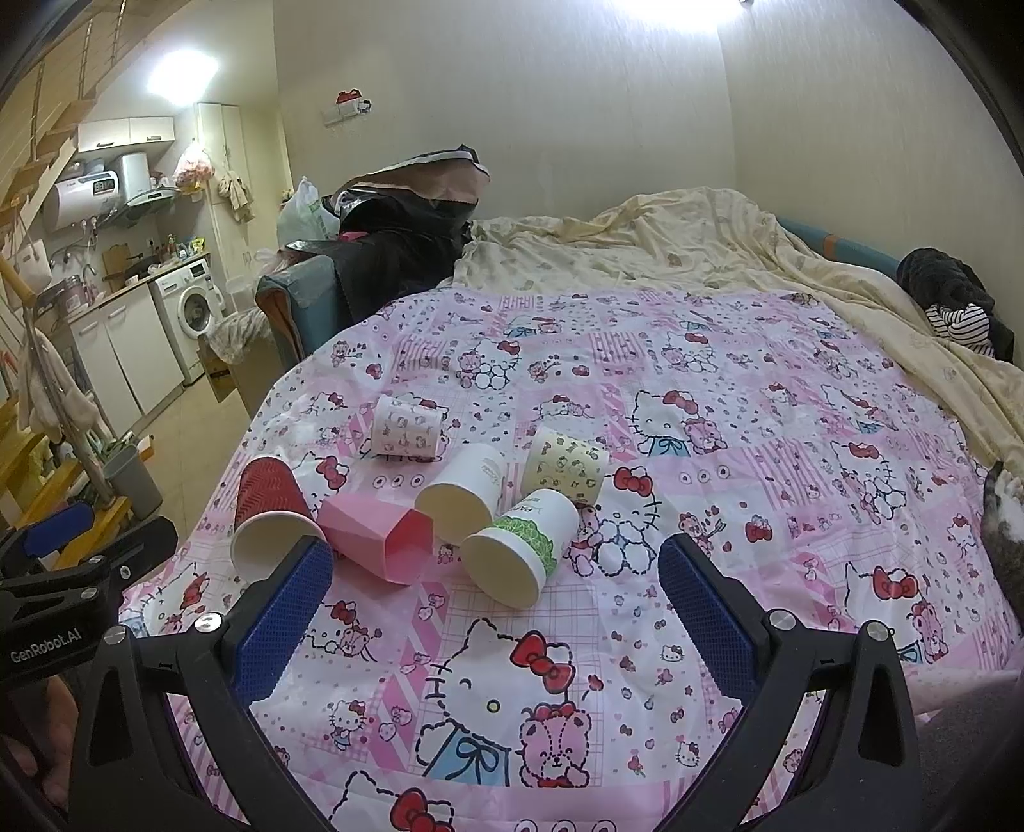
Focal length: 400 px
How long is it, the white printed cup at (510, 559)? Use inches.
About 3.8 in
For my depth test, please say which of the pink bedspread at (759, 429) and the white printed cup at (510, 559) is the farther object.
The pink bedspread
